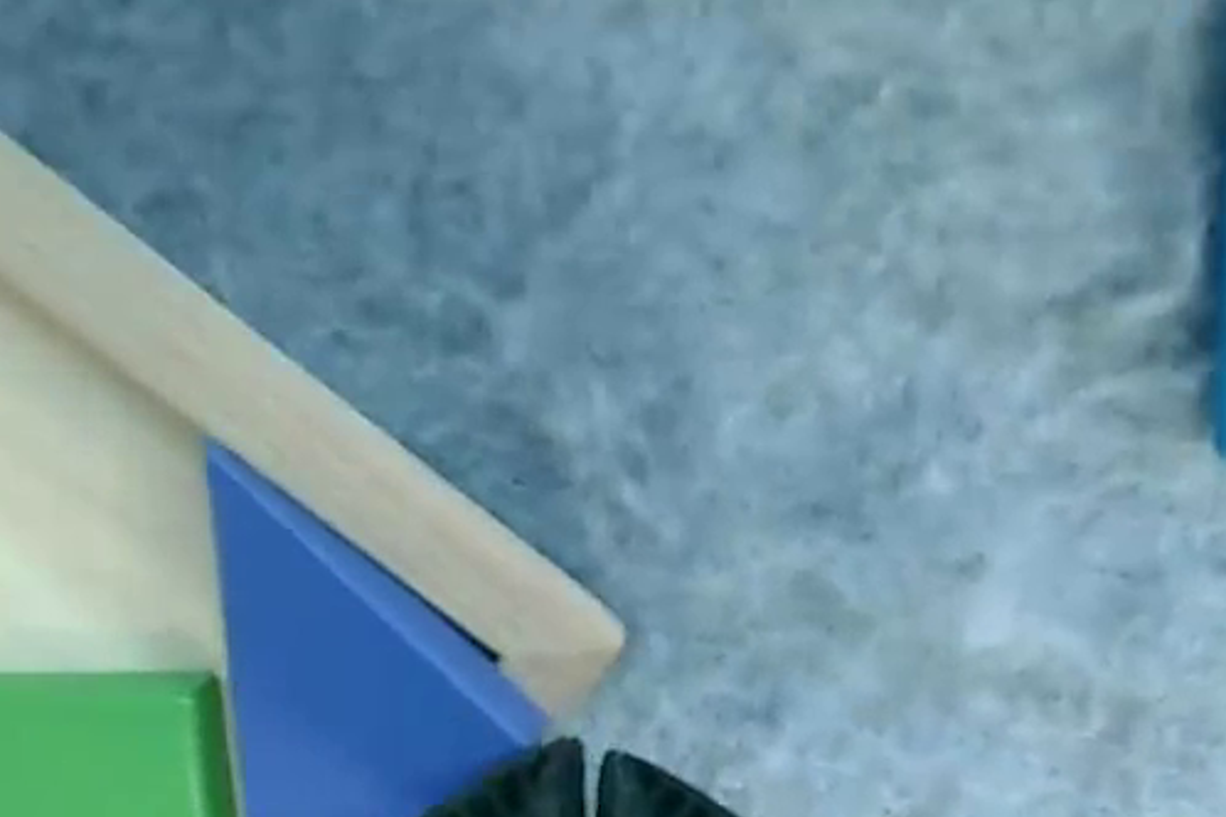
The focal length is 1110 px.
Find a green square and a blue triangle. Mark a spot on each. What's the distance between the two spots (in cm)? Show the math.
Green square: at (75, 808), depth ≈ 12.9 cm
Blue triangle: at (370, 709), depth ≈ 12.5 cm
Offset in the image plane ≈ 3.7 cm
Depth offset = 12.9 - 12.5 = 0.4 cm
Total distance = sqrt(offset in the image plane^2 + depth offset^2) = sqrt(3.7^2 + 0.4^2) = 3.7 cm
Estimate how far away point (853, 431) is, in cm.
12.5
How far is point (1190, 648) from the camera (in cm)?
13.1
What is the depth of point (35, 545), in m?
0.129
